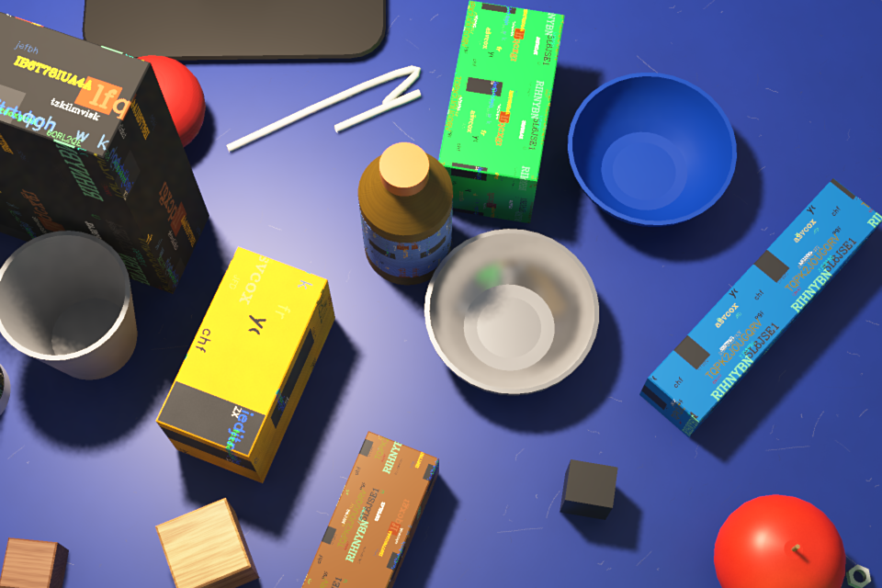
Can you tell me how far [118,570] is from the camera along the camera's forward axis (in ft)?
2.906

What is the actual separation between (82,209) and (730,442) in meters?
0.440

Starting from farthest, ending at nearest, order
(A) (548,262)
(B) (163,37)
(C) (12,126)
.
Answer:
(B) (163,37), (A) (548,262), (C) (12,126)

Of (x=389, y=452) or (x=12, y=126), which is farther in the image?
(x=389, y=452)

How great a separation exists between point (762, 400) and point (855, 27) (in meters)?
0.298

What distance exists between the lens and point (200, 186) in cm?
97.7

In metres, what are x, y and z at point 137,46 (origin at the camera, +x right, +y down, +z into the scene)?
(-0.218, -0.178, 1.003)

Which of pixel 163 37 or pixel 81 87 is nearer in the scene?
pixel 81 87

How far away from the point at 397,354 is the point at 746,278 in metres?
0.236

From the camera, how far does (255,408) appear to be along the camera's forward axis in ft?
2.773

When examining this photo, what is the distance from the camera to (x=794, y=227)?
925 mm

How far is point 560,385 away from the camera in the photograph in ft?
3.048

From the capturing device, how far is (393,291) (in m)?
0.951

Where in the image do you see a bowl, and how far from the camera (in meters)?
[651, 149], 0.984 meters

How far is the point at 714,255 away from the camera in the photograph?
0.961m

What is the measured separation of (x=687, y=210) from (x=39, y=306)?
0.437 m

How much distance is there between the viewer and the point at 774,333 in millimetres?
900

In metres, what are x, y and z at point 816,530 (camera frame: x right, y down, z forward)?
(0.223, 0.140, 0.828)
